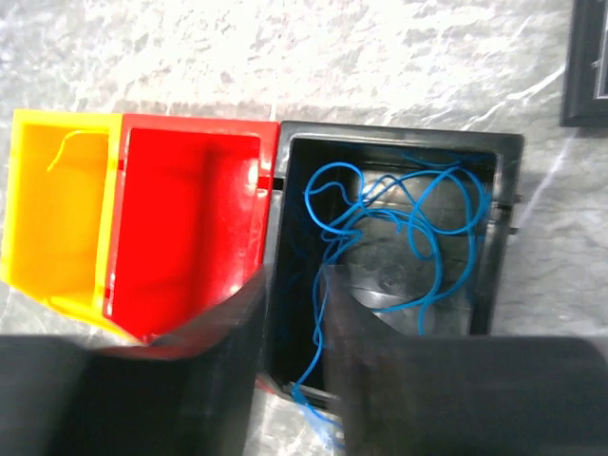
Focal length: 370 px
Question: From this vantage point, how far off is the surface at (x=522, y=252)?
Answer: 22.9 centimeters

Question: Tell me the distance from the viewpoint to the surface at (x=30, y=154).
Answer: 30.0 centimeters

Question: camera to the surface at (x=247, y=424) distance pls
Answer: 8.3 centimeters

